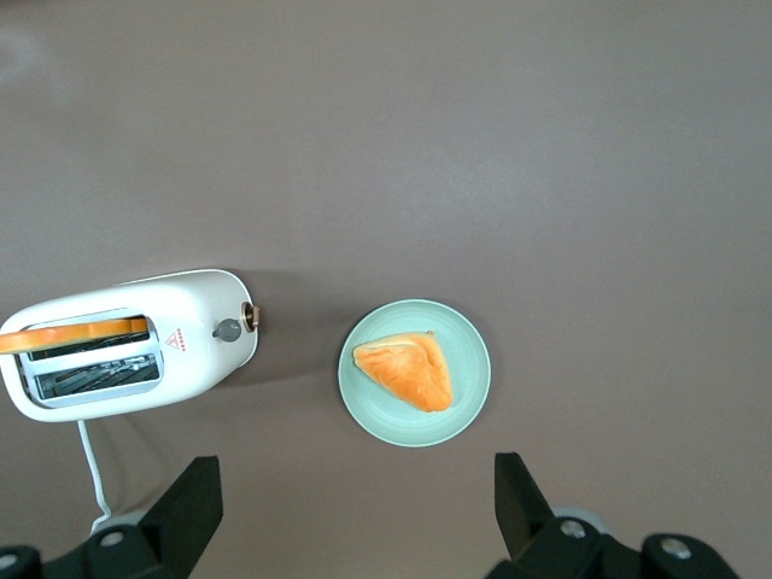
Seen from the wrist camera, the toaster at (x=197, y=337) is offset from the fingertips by 188 mm to the left.
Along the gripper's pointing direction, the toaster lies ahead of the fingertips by 310 mm.
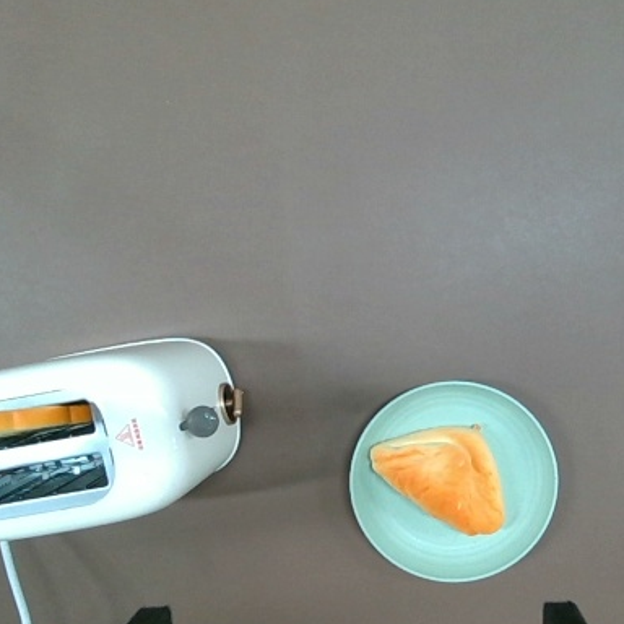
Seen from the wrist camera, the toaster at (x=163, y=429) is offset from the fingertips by 170 mm to the left.
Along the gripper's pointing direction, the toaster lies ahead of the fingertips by 308 mm.
